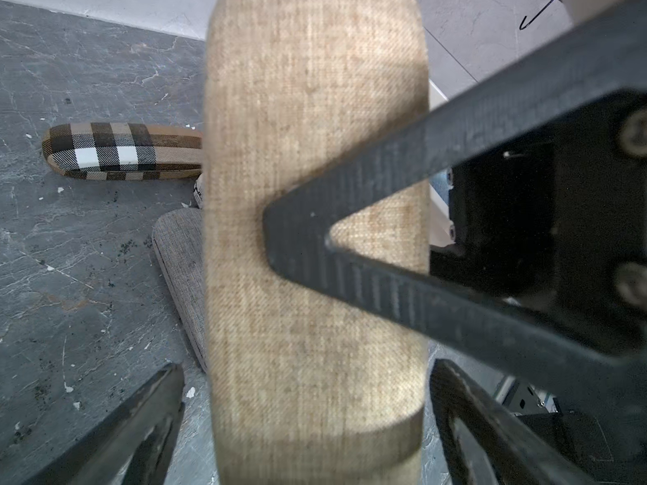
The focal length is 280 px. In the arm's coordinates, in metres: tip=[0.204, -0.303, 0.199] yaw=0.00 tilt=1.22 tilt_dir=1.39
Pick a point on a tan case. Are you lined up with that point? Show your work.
Tan case: at (310, 353)
Going straight down, the gripper lands at: (309, 383)
Error right in the picture ~ -0.014 m
Error up in the picture ~ -0.002 m
Picture right, in the arm's axes = (cos(yaw), sin(yaw)) = (cos(0.00), sin(0.00)) = (1.000, 0.000)
Picture up, in the arm's axes = (-sin(yaw), cos(yaw)) = (0.000, 1.000)
Move = error right * picture right + error up * picture up = -0.014 * (1.000, 0.000) + (-0.002) * (0.000, 1.000) = (-0.014, -0.002) m
New position = tip + move = (0.204, -0.303) + (-0.014, -0.002) = (0.190, -0.305) m
Length of the move = sqrt((-0.014)**2 + (-0.002)**2) = 0.014 m
Lined up (within 0.02 m)? 0.014 < 0.02, so yes
